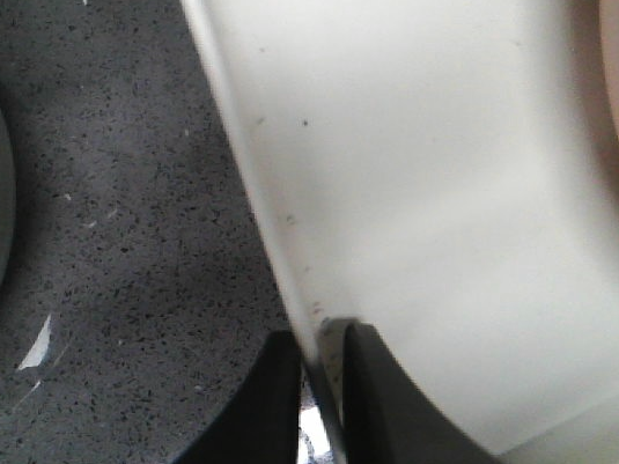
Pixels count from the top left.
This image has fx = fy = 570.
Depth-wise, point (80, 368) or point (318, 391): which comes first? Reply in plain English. Point (80, 368) and point (318, 391) differ in depth, and the closer of them is point (318, 391).
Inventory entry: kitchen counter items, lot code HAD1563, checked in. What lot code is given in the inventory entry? The lot code is HAD1563.
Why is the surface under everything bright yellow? It isn't yellow; the surface is dark grey or black with small speckles.
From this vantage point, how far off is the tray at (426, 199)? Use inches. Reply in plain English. The camera sees the tray at (426, 199) at a depth of 5.0 in.
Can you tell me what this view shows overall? A large, pale, tray-like item with a long rim fills much of the view, with dark gripper tips at the bottom close to its rim. Part of a grey curved object shows at the left edge, and part of a pinkish curved object shows at the right.
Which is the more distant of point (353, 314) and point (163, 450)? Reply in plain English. Comparing point (163, 450) and point (353, 314), the more distant object is point (163, 450).
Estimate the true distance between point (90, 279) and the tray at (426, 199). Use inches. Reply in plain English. The distance of point (90, 279) from the tray at (426, 199) is about 7.6 in.
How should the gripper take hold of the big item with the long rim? Close the jaws gently on its rim and keep it level as you lift.
